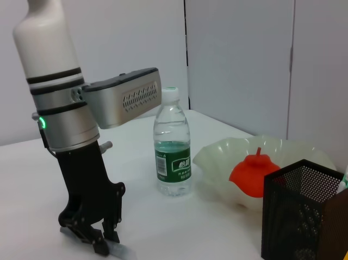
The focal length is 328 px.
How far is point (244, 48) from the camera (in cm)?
76.5
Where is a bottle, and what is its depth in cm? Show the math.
Position in the image: (173, 143)
Edges: (169, 87), (174, 195)
Span in pixels = √((174 − 169)² + (195 − 87)²) = 108 px
True span ≈ 17.8 cm
Distance from the camera = focal length × true span ÷ span in pixels = 328 × 17.8 ÷ 108 = 54.1 cm
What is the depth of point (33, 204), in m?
0.56
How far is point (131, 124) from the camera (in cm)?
94.6
